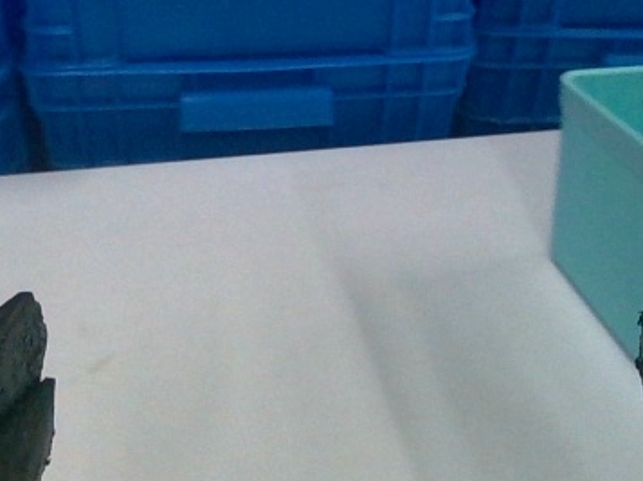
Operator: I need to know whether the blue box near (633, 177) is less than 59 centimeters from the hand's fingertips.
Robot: Yes
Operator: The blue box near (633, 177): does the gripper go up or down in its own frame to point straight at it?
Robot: Down
